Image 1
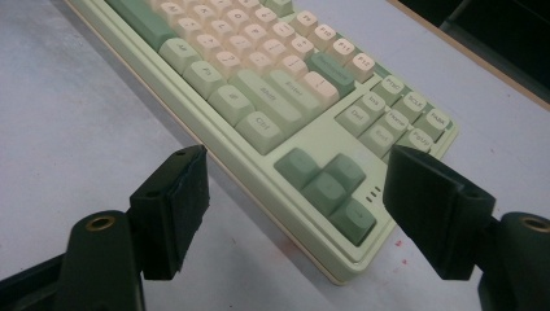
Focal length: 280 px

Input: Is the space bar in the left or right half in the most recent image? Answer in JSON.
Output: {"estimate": "left"}
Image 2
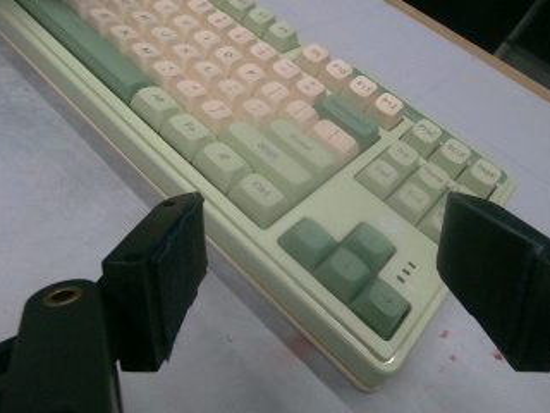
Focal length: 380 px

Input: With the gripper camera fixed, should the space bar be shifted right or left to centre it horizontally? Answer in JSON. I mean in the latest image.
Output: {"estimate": "right"}
